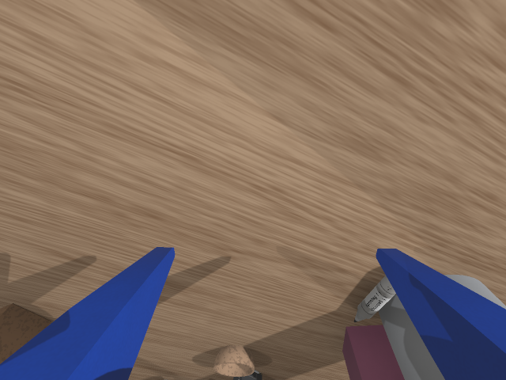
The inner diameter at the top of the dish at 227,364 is 4.9cm.
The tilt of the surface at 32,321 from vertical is 0 degrees.
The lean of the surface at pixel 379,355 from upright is 0 degrees.
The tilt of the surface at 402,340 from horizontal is 88 degrees.
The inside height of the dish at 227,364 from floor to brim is 1.6cm.
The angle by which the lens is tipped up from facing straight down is 35 degrees.
